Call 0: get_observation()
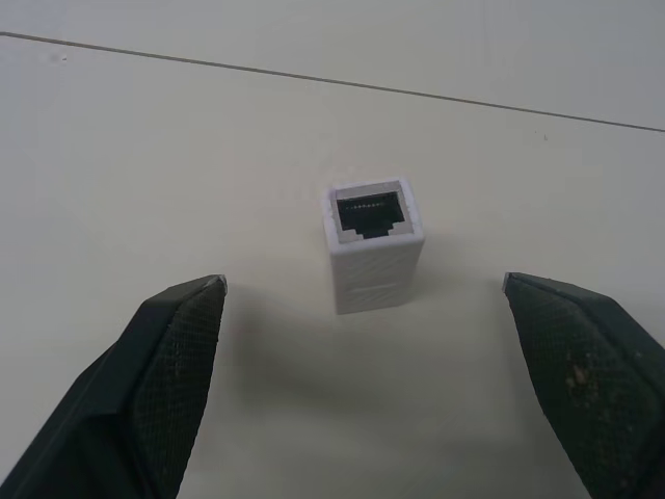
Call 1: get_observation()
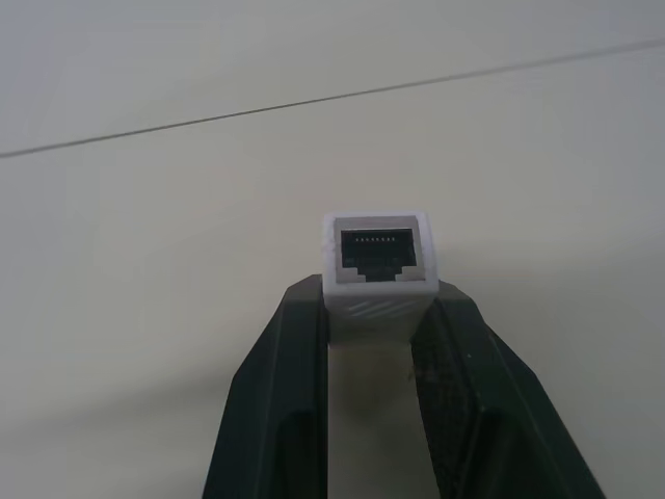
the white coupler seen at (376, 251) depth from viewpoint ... 7.7 centimetres
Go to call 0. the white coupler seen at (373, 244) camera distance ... 8.9 centimetres
